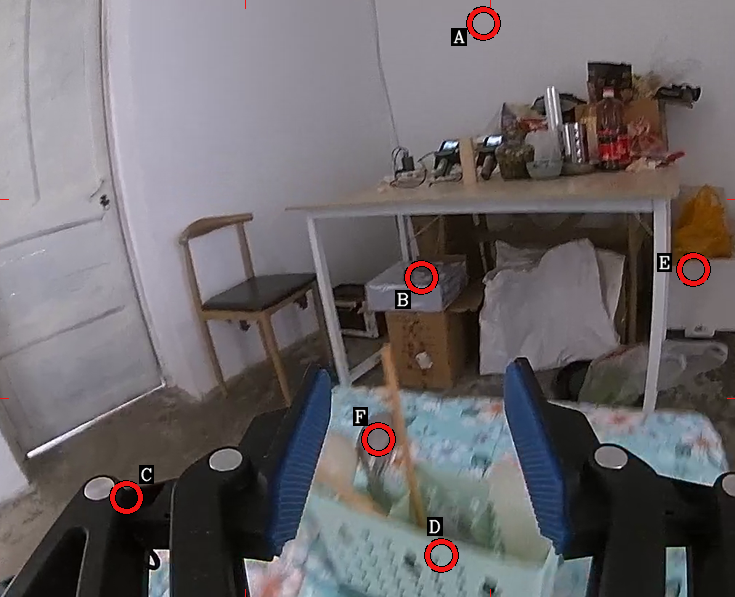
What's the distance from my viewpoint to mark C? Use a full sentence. Mark C lies at roughly 0.07 m from the camera.
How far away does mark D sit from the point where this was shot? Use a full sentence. The camera's distance to mark D comes out to 0.25 m.
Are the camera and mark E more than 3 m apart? No.
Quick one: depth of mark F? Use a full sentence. The depth of mark F is 0.37 m.
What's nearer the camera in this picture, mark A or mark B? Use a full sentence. Looking at mark A and mark B, what sits nearer the lens is mark B.
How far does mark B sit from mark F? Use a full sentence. The distance of mark F from mark B is about 1.25 m.
